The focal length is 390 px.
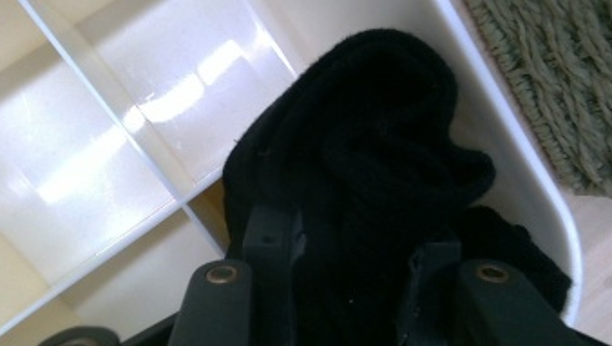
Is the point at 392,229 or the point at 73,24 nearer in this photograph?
the point at 392,229

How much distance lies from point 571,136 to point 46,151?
0.598 feet

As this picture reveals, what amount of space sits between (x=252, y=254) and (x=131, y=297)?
0.079 m

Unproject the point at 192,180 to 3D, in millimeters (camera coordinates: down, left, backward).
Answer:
(2, 38, -130)

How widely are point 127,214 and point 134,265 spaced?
17 mm

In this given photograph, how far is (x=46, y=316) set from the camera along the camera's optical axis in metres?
0.116

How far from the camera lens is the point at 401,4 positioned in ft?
0.228

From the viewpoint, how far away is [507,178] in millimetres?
79

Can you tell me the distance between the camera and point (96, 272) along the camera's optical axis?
0.125m

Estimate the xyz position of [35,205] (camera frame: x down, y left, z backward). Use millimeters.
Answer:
(10, 85, -121)

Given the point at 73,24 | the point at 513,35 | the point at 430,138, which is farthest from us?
the point at 513,35

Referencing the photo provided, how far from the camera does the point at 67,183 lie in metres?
0.123

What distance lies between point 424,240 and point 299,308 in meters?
0.027

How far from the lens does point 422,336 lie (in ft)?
0.243

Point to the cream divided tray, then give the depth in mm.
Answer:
(51, 176), 122 mm

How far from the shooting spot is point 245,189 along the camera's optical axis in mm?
72

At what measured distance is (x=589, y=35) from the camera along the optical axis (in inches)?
4.67

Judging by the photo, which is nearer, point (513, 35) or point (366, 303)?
point (366, 303)
